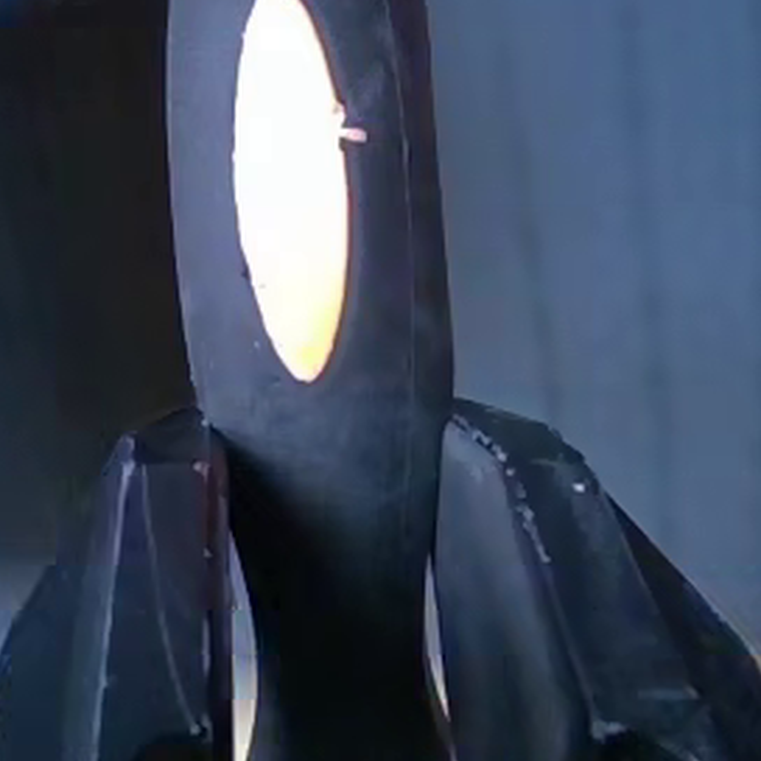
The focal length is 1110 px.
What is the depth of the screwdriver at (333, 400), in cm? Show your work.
True size ~ 2.1 cm
Edge pixels: (205, 411), (450, 391)
Size in the image = sqrt((450 - 205)**2 + (411 - 391)**2) = 246 px
Depth = focal length * true size / size in the image = 1110 * 2.1 / 246 = 9.5 cm
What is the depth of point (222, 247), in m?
0.09
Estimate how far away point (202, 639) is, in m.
0.07
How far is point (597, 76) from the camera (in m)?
0.22
